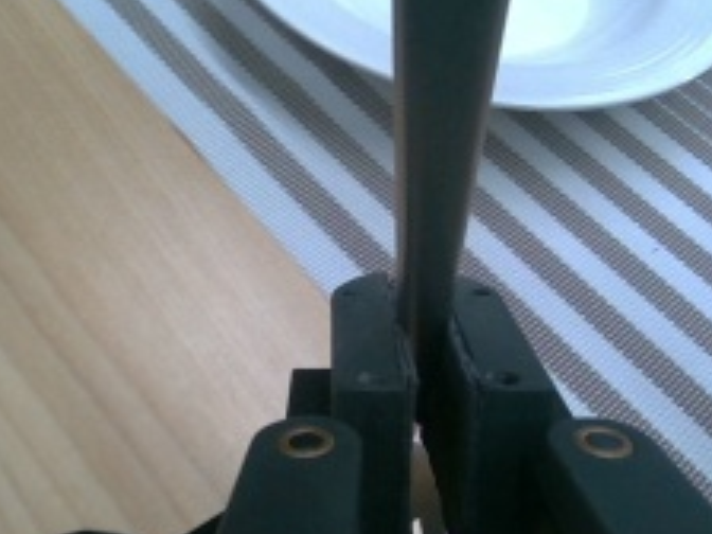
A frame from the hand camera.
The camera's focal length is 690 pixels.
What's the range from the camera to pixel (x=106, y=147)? 0.236 meters.
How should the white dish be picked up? Gently, gripping it by the rim.
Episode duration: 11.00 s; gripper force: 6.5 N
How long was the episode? The episode lasted 11.00 s.
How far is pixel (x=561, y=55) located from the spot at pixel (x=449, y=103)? 0.232 meters.
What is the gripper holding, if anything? A long, dark, narrow object, like a handle.
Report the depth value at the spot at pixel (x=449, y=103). 0.058 meters.
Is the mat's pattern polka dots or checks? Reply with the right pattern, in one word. Stripes
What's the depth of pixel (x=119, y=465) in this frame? 0.180 meters.
